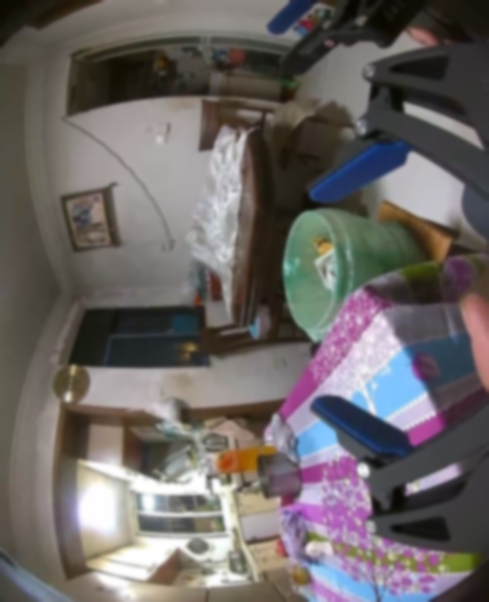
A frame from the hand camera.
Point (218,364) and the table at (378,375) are 168.2 cm apart.
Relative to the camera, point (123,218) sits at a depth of 183.4 cm.
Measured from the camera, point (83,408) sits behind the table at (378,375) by 108.6 cm.
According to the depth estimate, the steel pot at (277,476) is 46.2 cm from the camera.
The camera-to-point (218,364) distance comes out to 184.7 cm.
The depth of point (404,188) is 85.0 cm.
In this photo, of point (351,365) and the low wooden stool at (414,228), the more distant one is the low wooden stool at (414,228).
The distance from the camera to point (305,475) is 43.5 cm.
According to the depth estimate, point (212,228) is 151.1 cm from the camera.
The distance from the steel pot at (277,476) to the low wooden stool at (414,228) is 68.5 cm.
